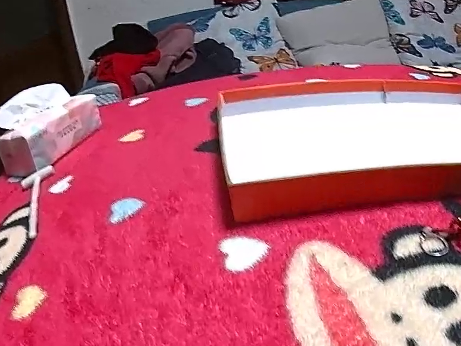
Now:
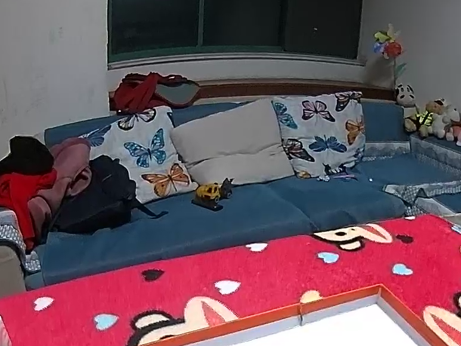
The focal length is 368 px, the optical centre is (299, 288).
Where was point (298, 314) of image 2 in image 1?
[381, 90]
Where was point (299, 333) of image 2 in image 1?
[381, 109]
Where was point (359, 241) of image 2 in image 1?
[452, 74]
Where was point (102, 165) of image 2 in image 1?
[207, 46]
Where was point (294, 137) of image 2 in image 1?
[402, 33]
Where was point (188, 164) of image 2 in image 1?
[295, 50]
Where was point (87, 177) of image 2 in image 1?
[192, 57]
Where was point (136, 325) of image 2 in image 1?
hidden
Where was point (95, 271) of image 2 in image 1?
hidden
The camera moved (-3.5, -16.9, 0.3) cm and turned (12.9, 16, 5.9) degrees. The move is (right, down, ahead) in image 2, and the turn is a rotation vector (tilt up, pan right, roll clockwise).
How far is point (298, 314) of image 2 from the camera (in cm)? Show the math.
Same point in image 1: (381, 90)
Lens distortion: too large to triangulate
Estimated depth ≈ 41.6 cm
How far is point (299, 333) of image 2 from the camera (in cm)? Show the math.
Same point in image 1: (381, 109)
Lens distortion: too large to triangulate
Estimated depth ≈ 41.3 cm
